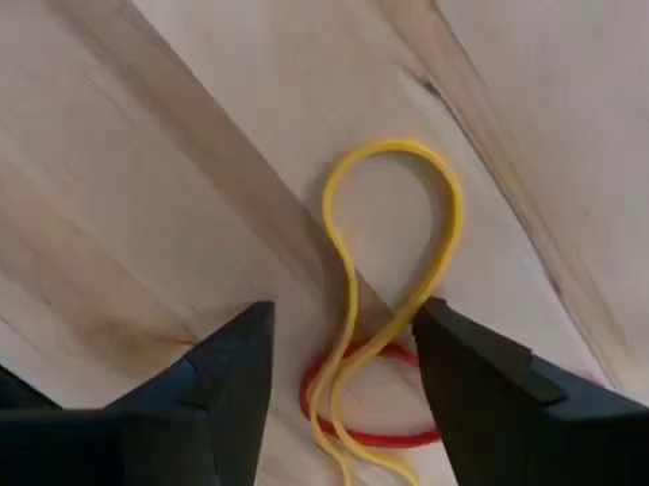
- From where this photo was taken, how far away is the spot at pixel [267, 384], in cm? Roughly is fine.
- 9 cm.
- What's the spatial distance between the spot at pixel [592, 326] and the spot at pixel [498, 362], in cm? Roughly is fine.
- About 6 cm.
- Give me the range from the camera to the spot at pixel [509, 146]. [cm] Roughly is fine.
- I'd estimate 9 cm.
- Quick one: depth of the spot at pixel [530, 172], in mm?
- 95 mm, roughly.
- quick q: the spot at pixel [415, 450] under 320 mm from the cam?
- Yes.
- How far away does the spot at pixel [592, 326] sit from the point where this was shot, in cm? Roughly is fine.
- Looks like 12 cm.
